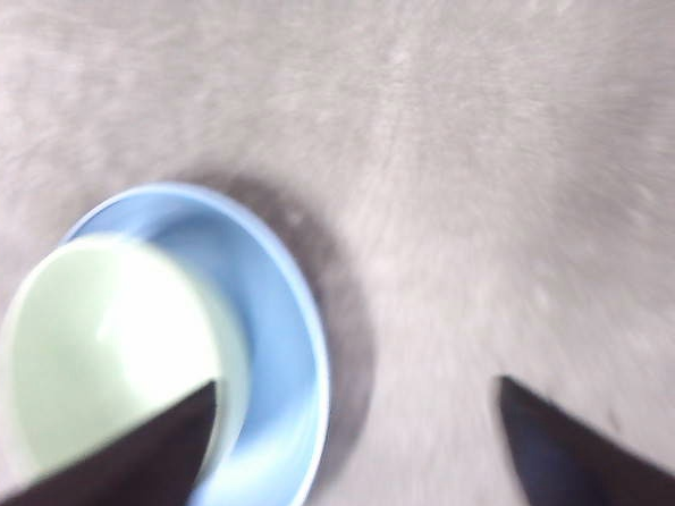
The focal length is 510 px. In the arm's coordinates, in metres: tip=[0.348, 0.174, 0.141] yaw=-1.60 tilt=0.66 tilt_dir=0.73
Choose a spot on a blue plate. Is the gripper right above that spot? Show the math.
Blue plate: pixel (246, 502)
Where the gripper would land: (477, 362)
Gap right in the picture ≈ -0.116 m
Gap up in the picture ≈ -0.075 m
Picture right, in the arm's axes = (cos(yaw), sin(yaw)) = (cos(-1.60), sin(-1.60)) = (-0.029, -1.000)
Picture up, in the arm's axes = (-sin(yaw), cos(yaw)) = (1.000, -0.029)
Move = gap right × picture right + gap up × picture up = -0.116 × (-0.029, -1.000) + (-0.075) × (1.000, -0.029) = (-0.072, 0.118) m
Goal = tip + move = (0.348, 0.174) + (-0.072, 0.118) = (0.276, 0.292) m
Distance to move = √((-0.072)² + 0.118²) = 0.138 m
Lined up (within 0.02 m)? 0.138 ≥ 0.02, so no
